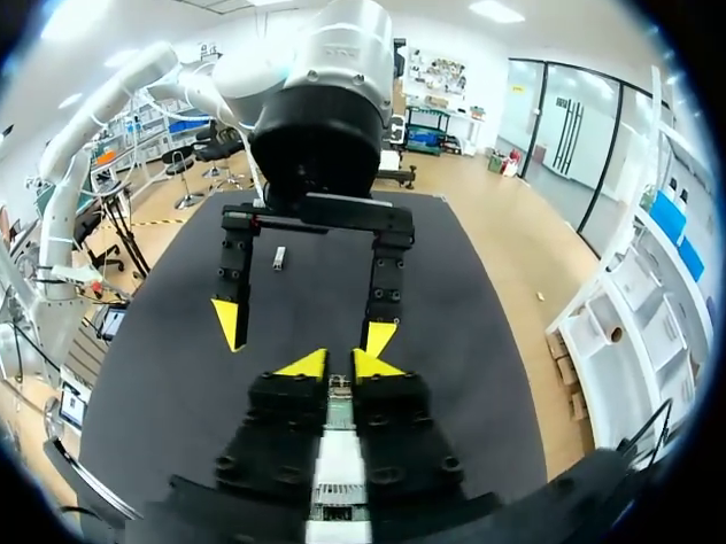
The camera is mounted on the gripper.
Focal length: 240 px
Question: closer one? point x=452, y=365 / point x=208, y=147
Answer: Point x=452, y=365

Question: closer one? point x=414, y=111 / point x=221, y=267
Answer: Point x=221, y=267

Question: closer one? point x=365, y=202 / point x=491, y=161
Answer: Point x=365, y=202

